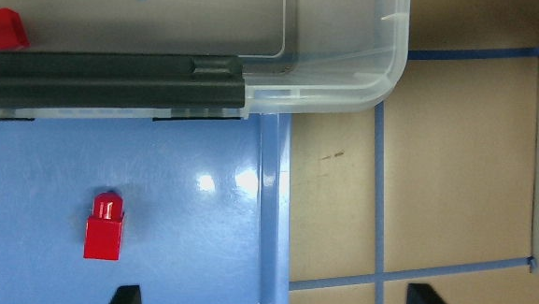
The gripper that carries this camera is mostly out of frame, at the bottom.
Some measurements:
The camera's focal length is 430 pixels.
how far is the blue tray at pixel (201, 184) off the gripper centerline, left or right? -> Left 5.4 cm
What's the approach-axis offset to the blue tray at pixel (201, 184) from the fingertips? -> Roughly 27.0 cm
